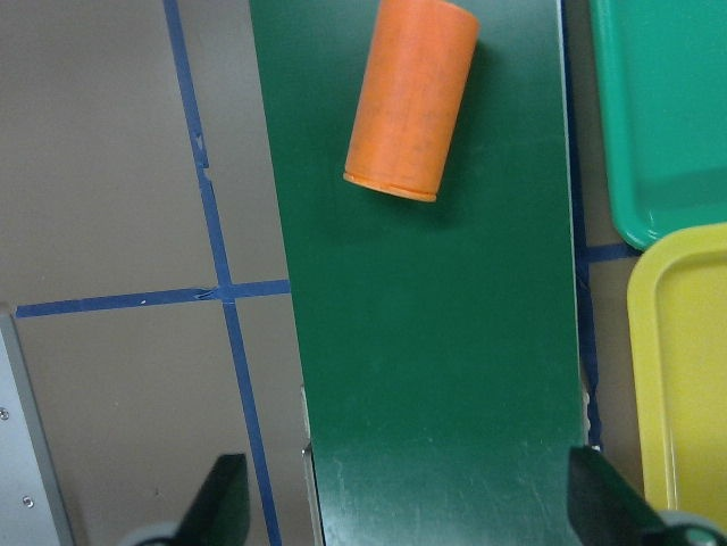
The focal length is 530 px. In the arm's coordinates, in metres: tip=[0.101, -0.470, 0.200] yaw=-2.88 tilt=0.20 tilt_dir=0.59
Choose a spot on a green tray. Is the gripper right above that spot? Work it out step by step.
Green tray: pixel (660, 48)
Going straight down, the gripper lands at: (433, 346)
Gap right in the picture ≈ 0.122 m
Gap up in the picture ≈ 0.160 m
Picture right, in the arm's axes = (cos(yaw), sin(yaw)) = (cos(-2.88), sin(-2.88)) = (-0.966, -0.259)
Picture up, in the arm's axes = (-sin(yaw), cos(yaw)) = (0.259, -0.966)
Move = gap right × picture right + gap up × picture up = 0.122 × (-0.966, -0.259) + 0.160 × (0.259, -0.966) = (-0.076, -0.186) m
New position = tip + move = (0.101, -0.470) + (-0.076, -0.186) = (0.025, -0.656) m
Distance to move = √((-0.076)² + (-0.186)²) = 0.201 m
Lined up (within 0.02 m)? 0.201 ≥ 0.02, so no
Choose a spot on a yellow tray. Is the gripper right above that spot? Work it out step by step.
Yellow tray: pixel (677, 284)
Going straight down, the gripper lands at: (433, 346)
Gap right in the picture ≈ 0.142 m
Gap up in the picture ≈ 0.024 m
Picture right, in the arm's axes = (cos(yaw), sin(yaw)) = (cos(-2.88), sin(-2.88)) = (-0.966, -0.259)
Picture up, in the arm's axes = (-sin(yaw), cos(yaw)) = (0.259, -0.966)
Move = gap right × picture right + gap up × picture up = 0.142 × (-0.966, -0.259) + 0.024 × (0.259, -0.966) = (-0.131, -0.060) m
New position = tip + move = (0.101, -0.470) + (-0.131, -0.060) = (-0.030, -0.530) m
Distance to move = √((-0.131)² + (-0.060)²) = 0.144 m
Lined up (within 0.02 m)? 0.144 ≥ 0.02, so no
